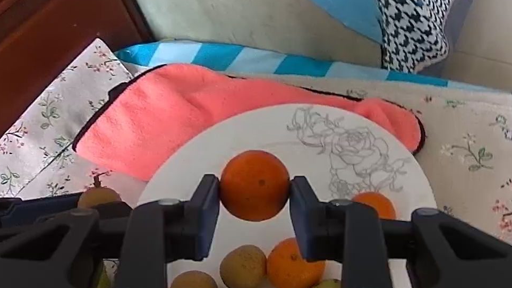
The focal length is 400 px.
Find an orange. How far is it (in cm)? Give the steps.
Pixel: (255, 192)
Endpoints: (255, 150), (255, 221)
Size in pixels = 221 − 150 = 71 px
Physical size ≈ 2.6 cm
Depth = focal length × physical size / size in pixels = 400 × 2.6 / 71 = 14.6 cm
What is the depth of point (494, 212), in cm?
21.2
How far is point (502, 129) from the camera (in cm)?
25.3
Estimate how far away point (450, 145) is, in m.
0.262
